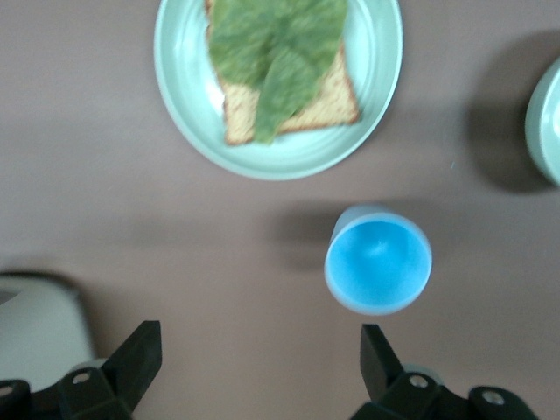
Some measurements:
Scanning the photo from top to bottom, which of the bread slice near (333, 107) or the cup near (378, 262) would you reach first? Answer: the bread slice
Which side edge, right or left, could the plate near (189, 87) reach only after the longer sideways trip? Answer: right
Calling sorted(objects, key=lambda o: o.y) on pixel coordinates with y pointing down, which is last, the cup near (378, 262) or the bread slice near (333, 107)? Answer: the cup
